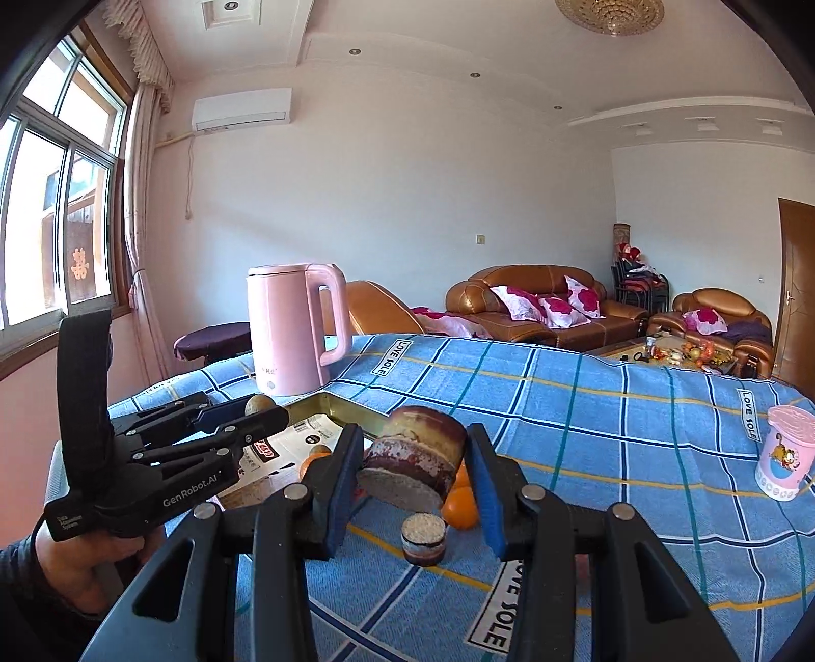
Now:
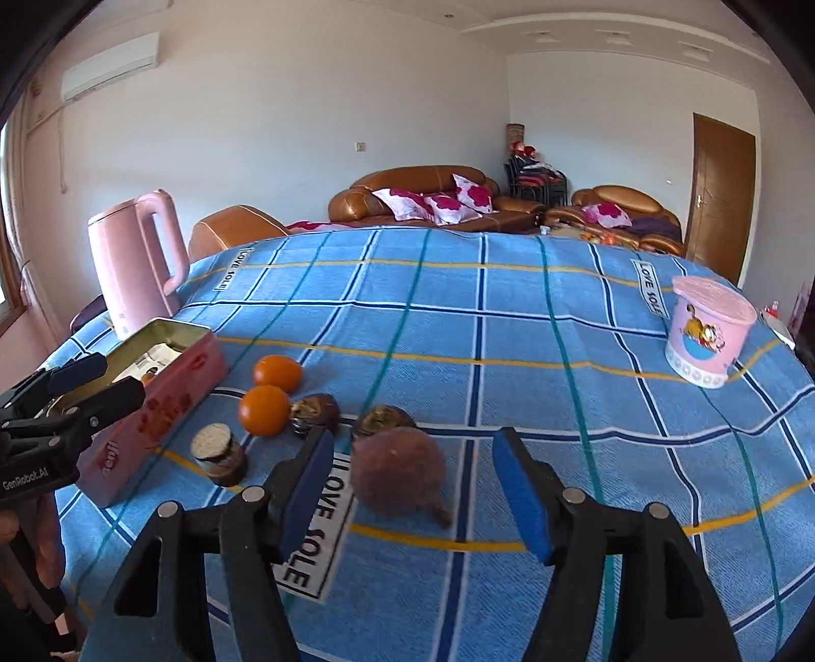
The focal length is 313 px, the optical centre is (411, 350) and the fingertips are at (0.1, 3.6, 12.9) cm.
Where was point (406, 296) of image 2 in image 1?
[565, 418]
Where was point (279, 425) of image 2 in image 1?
[473, 520]
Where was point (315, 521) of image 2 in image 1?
[509, 598]
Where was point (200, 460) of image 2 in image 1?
[413, 544]
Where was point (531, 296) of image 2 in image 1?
[661, 424]
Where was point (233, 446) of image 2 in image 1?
[445, 535]
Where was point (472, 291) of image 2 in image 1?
[616, 417]
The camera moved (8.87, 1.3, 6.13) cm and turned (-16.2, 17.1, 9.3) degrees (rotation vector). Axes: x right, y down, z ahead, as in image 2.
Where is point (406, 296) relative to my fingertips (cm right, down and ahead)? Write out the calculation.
Same point in image 1: (565, 418)
Lens distortion: too large to triangulate
Depth ≈ 34.5 cm
Right of the camera = (x - centre x) · depth / focal length = (406 - 411) · 34.5 / 313 = -0.6 cm
Down from the camera = (y - centre y) · depth / focal length = (296 - 350) · 34.5 / 313 = -6.0 cm
From the fingertips = (right, down, depth) - fingertips = (-0.6, -6.0, 34.5) - (0.1, 3.6, 12.9) = (-0.7, -9.6, 21.6) cm
Is that point where the fingertips would close? no
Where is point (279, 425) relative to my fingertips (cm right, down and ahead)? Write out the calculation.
Same point in image 1: (473, 520)
Lens distortion: too large to triangulate
Depth ≈ 19.8 cm
Right of the camera ≈ -9.1 cm
Down from the camera ≈ 5.2 cm
From the fingertips = (right, down, depth) - fingertips = (-9.1, 5.2, 19.8) - (0.1, 3.6, 12.9) = (-9.2, 1.6, 6.9) cm
Is that point where the fingertips would close? no
